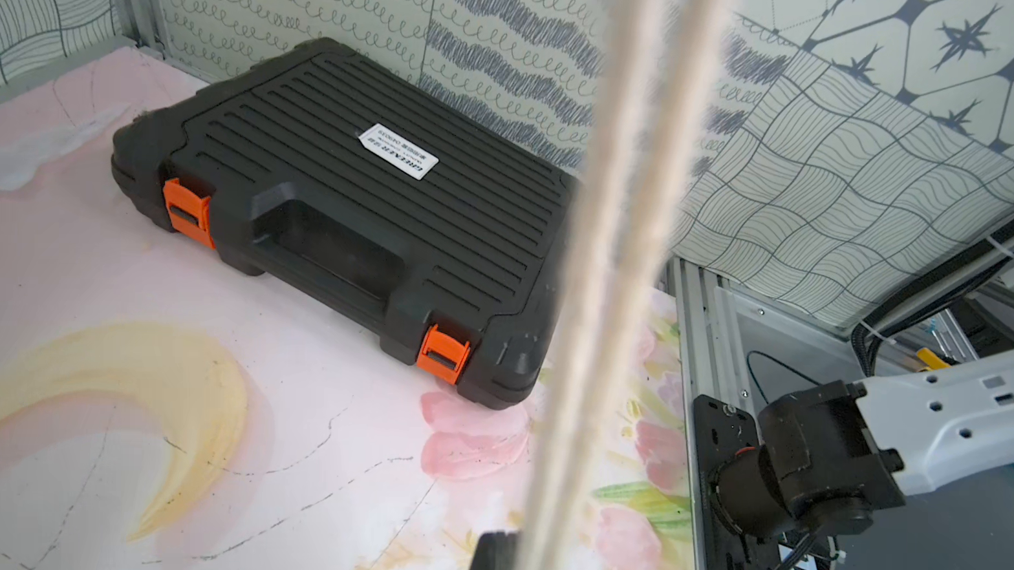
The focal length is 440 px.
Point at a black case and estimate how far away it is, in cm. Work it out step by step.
Position in the image: (438, 251)
Edge pixels: (187, 99), (554, 305)
Apparent size = √((554 - 187)² + (305 - 99)²) = 421 px
True size ≈ 34.6 cm
Depth = focal length · true size / apparent size = 440 · 34.6 / 421 = 36.2 cm
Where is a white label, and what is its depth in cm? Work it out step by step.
Position in the image: (382, 141)
Edge pixels: (365, 131), (428, 169)
Apparent size = √((428 - 365)² + (169 - 131)²) = 74 px
True size ≈ 7.0 cm
Depth = focal length · true size / apparent size = 440 · 7.0 / 74 = 41.6 cm
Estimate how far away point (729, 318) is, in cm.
57.5
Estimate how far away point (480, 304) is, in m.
0.35
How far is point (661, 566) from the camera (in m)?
0.36
